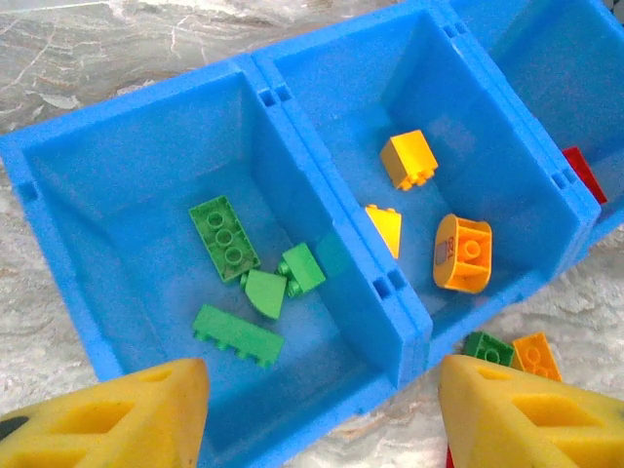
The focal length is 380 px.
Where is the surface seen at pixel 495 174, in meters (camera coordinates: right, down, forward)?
(0.141, -0.048, 0.299)

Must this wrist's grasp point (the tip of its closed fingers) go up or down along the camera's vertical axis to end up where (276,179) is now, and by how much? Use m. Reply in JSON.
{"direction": "up", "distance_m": 0.075}

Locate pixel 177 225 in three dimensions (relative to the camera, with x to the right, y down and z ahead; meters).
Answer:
(-0.114, -0.007, 0.314)

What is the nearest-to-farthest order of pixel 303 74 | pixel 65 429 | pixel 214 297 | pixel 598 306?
pixel 65 429 → pixel 303 74 → pixel 214 297 → pixel 598 306

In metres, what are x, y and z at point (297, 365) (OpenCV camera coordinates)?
(-0.015, 0.102, 0.300)

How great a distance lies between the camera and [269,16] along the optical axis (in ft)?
1.31

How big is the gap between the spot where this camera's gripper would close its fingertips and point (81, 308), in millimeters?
151

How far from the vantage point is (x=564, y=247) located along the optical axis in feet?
0.90

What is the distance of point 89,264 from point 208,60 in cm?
24.0

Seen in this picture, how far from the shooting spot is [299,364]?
0.30 meters

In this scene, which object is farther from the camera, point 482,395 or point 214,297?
point 214,297

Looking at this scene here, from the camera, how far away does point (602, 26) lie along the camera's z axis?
32.3 centimetres

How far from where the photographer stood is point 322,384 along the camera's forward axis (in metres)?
0.30

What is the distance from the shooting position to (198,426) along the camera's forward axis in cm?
8.7

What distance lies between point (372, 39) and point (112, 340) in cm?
26.3

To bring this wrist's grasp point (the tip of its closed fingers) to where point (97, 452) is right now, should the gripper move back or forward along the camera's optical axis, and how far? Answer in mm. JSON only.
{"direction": "back", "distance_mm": 38}

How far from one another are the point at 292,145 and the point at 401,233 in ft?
0.52

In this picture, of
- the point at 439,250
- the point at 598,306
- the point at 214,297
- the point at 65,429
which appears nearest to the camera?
the point at 65,429

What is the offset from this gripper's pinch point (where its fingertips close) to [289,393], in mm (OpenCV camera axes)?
(-23, 87, 200)

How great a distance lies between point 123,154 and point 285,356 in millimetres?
187

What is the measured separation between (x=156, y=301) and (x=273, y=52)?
202mm

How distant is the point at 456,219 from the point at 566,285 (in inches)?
5.96

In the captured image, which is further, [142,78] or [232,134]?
[142,78]

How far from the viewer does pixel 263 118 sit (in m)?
0.24

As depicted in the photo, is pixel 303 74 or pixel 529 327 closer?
pixel 303 74

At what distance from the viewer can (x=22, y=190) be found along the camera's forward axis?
0.657ft

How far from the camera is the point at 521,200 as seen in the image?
28.9 centimetres
